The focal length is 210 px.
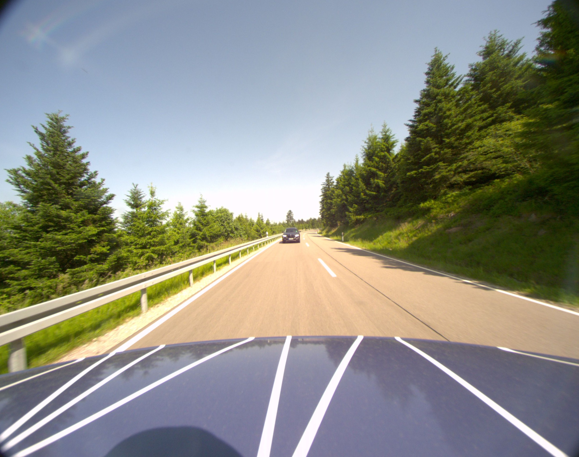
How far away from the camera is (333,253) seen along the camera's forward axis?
1334 cm

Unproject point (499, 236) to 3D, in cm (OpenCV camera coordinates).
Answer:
(849, 35, 851)

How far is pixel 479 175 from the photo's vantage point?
49.1 ft

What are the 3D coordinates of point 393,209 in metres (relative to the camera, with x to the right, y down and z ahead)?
(12.26, -2.27, 24.88)

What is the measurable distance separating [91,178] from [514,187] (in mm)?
21611

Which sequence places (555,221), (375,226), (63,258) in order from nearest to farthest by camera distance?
(555,221) → (63,258) → (375,226)

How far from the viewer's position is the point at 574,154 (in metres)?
5.77

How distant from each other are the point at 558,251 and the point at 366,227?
1974 centimetres

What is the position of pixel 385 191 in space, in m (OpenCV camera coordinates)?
(12.69, -4.87, 27.99)

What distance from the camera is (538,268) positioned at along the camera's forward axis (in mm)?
6391

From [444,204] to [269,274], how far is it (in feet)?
46.5

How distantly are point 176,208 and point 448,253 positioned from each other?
24.4 meters

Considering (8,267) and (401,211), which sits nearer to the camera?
(8,267)

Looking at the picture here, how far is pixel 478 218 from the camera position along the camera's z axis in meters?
10.9

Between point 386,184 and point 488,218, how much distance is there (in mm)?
18570

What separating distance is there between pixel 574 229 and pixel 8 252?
69.1 feet

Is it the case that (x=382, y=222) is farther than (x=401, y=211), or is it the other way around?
(x=382, y=222)

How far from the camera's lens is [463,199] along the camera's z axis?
12216 mm

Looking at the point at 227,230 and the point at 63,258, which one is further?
the point at 227,230

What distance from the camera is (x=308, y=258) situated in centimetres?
1150

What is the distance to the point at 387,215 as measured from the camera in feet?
78.7

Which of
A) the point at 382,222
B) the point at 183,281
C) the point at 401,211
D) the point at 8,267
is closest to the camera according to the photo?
the point at 183,281

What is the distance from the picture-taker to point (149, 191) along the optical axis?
17.3 metres
